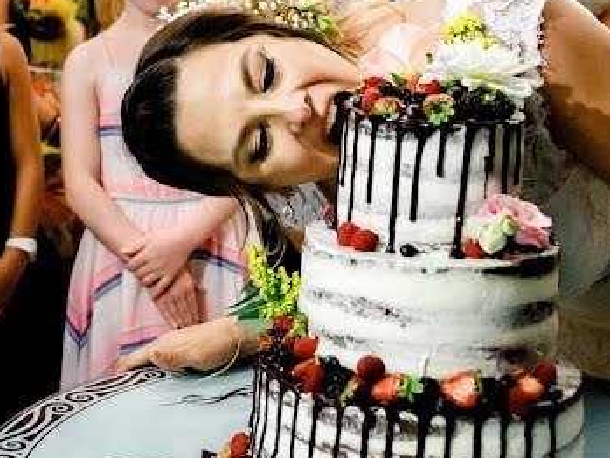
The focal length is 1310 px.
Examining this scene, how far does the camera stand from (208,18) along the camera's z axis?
6.21ft

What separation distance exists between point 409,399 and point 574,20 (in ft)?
2.10

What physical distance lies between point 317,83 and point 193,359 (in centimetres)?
50

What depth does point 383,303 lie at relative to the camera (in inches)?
58.0

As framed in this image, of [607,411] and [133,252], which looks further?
[133,252]

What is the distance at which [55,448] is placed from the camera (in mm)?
1666

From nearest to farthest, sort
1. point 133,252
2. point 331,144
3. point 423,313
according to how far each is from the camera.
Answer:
point 423,313 < point 331,144 < point 133,252

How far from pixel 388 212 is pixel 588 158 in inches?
17.7

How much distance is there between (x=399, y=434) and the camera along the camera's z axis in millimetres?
1463

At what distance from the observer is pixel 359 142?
153 centimetres

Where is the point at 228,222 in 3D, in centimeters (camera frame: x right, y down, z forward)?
(-17, -1, 281)

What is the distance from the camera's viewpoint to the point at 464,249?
1499mm

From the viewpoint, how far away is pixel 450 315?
1.46 m

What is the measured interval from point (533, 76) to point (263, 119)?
36 cm

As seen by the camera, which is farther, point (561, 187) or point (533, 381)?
point (561, 187)

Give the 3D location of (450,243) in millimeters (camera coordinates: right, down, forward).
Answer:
(162, 17, 1507)

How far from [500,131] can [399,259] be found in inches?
7.8

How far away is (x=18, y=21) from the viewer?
11.2 ft

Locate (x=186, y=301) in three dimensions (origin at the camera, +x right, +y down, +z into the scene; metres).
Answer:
(-0.25, 0.15, 2.77)

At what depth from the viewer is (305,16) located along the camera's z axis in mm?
1936

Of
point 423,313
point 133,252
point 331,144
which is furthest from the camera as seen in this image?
point 133,252

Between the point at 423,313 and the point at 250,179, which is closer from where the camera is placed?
the point at 423,313

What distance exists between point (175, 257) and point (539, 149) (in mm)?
1010
